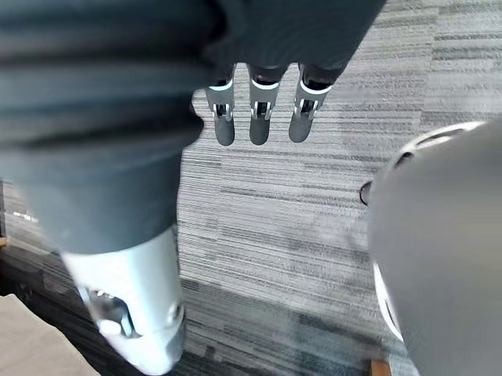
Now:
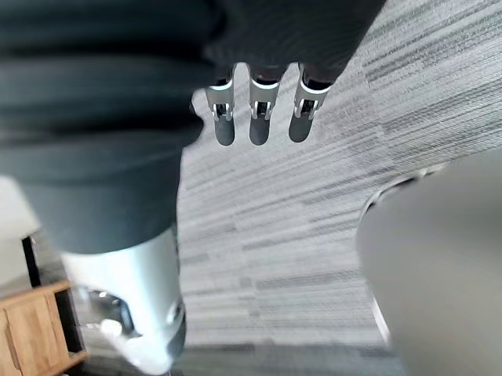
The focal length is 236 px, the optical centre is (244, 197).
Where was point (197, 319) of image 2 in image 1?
hidden
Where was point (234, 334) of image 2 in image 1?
[182, 269]
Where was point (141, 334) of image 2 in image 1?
on the gripper
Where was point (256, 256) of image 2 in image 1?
[233, 201]
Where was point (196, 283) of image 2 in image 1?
hidden
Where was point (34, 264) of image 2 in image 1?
out of view
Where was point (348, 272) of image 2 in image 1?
[320, 245]
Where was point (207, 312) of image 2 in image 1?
hidden
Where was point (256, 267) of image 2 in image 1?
[228, 212]
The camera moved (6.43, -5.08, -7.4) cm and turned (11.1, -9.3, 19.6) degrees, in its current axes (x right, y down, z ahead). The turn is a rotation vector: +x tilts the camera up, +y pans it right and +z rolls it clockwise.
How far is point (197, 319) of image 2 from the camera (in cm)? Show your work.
Same point in image 1: hidden, so can't triangulate
Depth ≈ 82.7 cm
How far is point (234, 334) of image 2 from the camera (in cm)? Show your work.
Same point in image 1: (182, 269)
Lens distortion: small
Corrected for the turn = (182, 269) rotated by (-11.1, 9.3, -19.6) degrees = (255, 332)
Parallax in x = 255 − 234 = 21 px
Pixels from centre = 255 − 244 = 11 px
Depth = (focal length × move right − pixels from centre × move ahead) ÷ parallax = (236 × 6.43 − 11 × (-7.4)) ÷ 21 = (1517.48 − (-81.4)) ÷ 21 = 1598.88 ÷ 21 = 76.1 cm
